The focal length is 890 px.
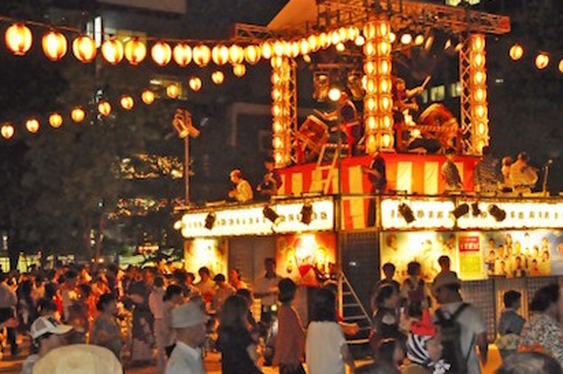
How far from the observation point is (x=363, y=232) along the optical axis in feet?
60.9

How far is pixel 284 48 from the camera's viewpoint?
75.6 ft

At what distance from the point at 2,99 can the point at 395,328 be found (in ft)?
91.8

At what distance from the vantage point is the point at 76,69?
31.0 metres

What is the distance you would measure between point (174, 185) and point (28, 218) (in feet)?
18.8

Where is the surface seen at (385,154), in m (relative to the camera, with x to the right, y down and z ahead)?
(2.51, -0.79, 21.51)

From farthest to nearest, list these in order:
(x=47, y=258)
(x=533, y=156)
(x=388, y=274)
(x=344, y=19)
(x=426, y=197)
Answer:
(x=47, y=258) → (x=533, y=156) → (x=344, y=19) → (x=426, y=197) → (x=388, y=274)

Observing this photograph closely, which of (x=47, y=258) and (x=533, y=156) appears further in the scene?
(x=47, y=258)

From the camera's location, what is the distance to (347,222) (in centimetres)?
1859

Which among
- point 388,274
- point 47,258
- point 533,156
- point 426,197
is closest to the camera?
point 388,274

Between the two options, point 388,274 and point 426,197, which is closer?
point 388,274

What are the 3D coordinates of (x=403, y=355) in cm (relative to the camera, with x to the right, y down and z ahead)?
(102, 141, 742)

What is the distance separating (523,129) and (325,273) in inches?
631

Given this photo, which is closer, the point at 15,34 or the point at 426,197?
the point at 15,34

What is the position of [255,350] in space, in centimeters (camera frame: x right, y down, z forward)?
(-25, 159, 872)

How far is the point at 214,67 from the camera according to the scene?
22453 millimetres

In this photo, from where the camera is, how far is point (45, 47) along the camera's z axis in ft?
48.0

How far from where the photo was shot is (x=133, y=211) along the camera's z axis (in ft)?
112

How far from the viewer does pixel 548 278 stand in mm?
20603

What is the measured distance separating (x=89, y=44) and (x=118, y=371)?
12.7 m

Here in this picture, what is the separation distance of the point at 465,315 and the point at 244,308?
7.48 feet

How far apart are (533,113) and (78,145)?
52.4 feet

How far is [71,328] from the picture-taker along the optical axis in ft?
22.3
